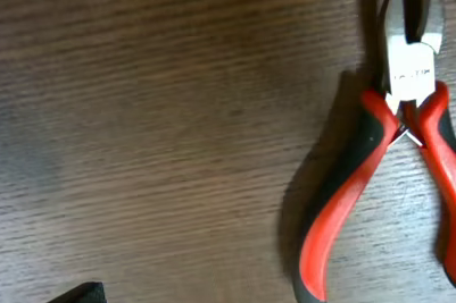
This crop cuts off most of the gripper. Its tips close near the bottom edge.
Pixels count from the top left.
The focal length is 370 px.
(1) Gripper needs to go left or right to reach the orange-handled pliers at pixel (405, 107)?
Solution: right
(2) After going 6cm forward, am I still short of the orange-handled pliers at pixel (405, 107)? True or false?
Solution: false
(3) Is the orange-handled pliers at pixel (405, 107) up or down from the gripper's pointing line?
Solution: up
